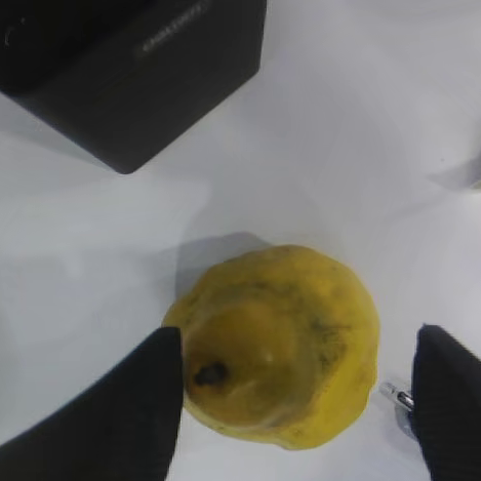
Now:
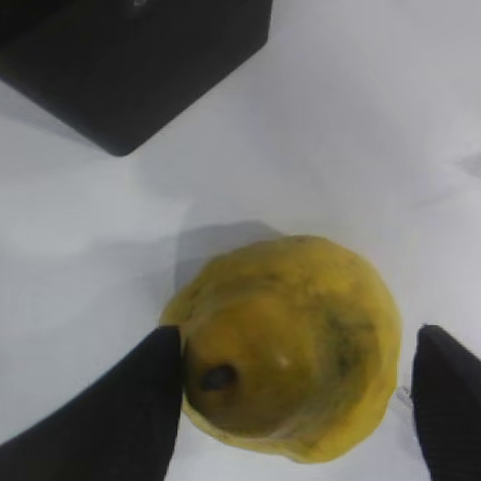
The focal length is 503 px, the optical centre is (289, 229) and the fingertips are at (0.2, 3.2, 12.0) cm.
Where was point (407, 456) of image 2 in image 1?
[392, 447]
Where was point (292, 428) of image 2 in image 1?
[277, 417]
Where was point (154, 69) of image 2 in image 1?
[157, 98]
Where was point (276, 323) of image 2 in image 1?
[262, 326]
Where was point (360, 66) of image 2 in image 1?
[345, 89]
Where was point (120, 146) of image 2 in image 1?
[125, 165]
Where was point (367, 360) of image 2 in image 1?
[346, 357]
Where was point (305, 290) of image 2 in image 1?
[289, 295]
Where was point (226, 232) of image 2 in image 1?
[220, 243]
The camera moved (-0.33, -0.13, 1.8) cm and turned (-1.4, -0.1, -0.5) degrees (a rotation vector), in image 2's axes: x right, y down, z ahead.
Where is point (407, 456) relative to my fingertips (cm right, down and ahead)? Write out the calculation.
In image 1: (392, 447)
Lens distortion: small
Corrected for the turn = (392, 447) rotated by (1.4, 0.1, 0.5) degrees = (390, 434)
Shift in y = 434 - 456 = -22 px
Pixels from centre = 434 - 229 = 205 px
Depth = (focal length * move down - pixels from centre * move ahead) / shift = (503 * (-0.13) - 205 * 1.8) / (-22) = (-65.39 - 369) / (-22) = -434.39 / (-22) = 19.7 cm
Right of the camera = (x - centre x) * depth / focal length = (407 - 289) * 19.7 / 503 = 4.6 cm
Down from the camera = (y - centre y) * depth / focal length = (456 - 229) * 19.7 / 503 = 8.9 cm
From the fingertips = (right, down, depth) - fingertips = (4.6, 8.9, 19.7) - (0.2, 3.2, 12.0) = (4.4, 5.7, 7.7) cm
Would closing now pinch that exact spot? no
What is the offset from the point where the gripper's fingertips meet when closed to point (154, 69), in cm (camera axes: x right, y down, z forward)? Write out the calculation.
In image 1: (157, 98)
Lens distortion: small
Corrected for the turn = (157, 98) rotated by (1.4, 0.1, 0.5) degrees = (158, 84)
Shift in y = 84 - 69 = 15 px
Pixels from centre = 84 - 229 = -145 px
Depth = (focal length * move down - pixels from centre * move ahead) / shift = (503 * (-0.13) - (-145) * 1.8) / 15 = (-65.39 - (-261)) / 15 = 195.61 / 15 = 13.0 cm
Right of the camera = (x - centre x) * depth / focal length = (154 - 289) * 13.0 / 503 = -3.5 cm
Down from the camera = (y - centre y) * depth / focal length = (69 - 229) * 13.0 / 503 = -4.1 cm
From the fingertips = (right, down, depth) - fingertips = (-3.5, -4.1, 13.0) - (0.2, 3.2, 12.0) = (-3.7, -7.3, 1.0) cm
Would closing now pinch that exact spot? no
